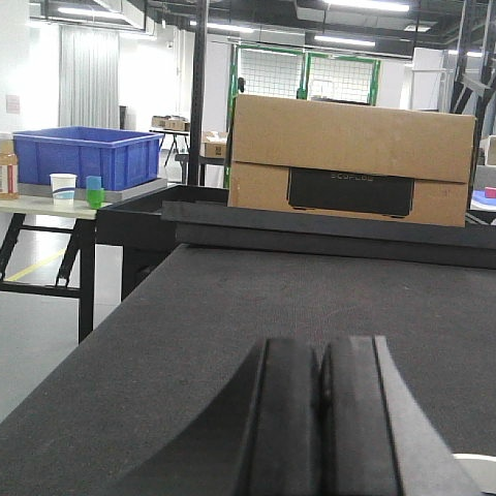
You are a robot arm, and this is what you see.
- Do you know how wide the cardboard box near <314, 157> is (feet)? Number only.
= 0.7
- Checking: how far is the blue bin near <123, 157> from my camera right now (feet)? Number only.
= 4.9
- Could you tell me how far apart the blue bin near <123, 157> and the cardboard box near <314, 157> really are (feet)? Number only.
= 2.6
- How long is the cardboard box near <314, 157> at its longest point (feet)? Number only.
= 1.5
